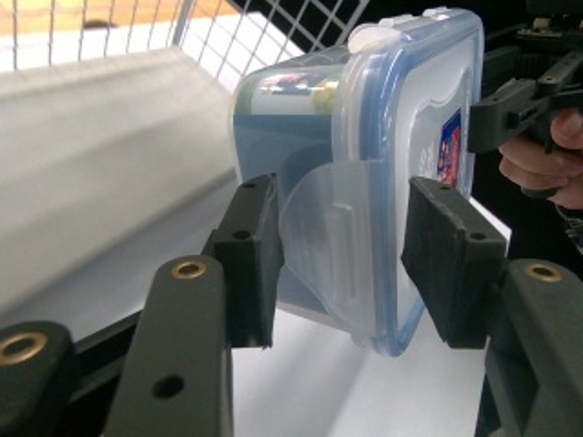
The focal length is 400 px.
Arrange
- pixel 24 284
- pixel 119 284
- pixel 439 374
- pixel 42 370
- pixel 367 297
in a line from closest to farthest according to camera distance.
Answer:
pixel 42 370 → pixel 367 297 → pixel 24 284 → pixel 119 284 → pixel 439 374

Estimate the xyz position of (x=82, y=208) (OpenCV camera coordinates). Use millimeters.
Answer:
(-132, -6, 259)

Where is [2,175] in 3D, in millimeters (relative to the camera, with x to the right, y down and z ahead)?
(-174, -26, 249)

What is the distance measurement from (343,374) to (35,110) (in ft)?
0.95

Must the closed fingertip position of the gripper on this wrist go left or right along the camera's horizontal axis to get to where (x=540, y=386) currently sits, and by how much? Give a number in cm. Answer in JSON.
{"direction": "right", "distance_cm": 2.1}

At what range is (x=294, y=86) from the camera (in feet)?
0.40

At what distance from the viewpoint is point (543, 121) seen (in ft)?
0.70

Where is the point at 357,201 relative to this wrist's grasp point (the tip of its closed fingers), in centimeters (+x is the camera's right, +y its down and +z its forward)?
(0.2, -0.7, 0.4)

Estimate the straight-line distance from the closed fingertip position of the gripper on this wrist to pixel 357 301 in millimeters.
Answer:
41

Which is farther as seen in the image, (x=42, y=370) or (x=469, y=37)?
(x=469, y=37)

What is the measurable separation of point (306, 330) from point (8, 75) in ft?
0.94

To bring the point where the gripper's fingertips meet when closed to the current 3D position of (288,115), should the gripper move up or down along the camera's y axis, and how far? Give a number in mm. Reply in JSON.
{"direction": "up", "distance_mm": 34}

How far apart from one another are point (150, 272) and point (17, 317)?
0.245 feet

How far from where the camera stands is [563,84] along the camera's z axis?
0.18 m

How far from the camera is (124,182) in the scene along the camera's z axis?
28.6 centimetres

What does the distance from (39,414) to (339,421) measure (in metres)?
0.24

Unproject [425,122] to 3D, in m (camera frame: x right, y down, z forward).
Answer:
(0.048, -0.034, 0.138)

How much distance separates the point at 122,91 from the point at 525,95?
30.5 cm

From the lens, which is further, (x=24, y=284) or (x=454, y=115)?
(x=24, y=284)

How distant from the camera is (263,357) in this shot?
0.27 meters

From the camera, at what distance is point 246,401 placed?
244 millimetres

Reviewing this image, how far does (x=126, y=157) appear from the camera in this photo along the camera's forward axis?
0.30m

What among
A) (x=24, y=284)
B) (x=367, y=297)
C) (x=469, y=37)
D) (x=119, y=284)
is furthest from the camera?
(x=119, y=284)

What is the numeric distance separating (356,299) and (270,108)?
72 mm

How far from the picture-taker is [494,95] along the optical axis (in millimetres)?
175

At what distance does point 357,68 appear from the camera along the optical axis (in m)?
0.10

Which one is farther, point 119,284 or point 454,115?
point 119,284
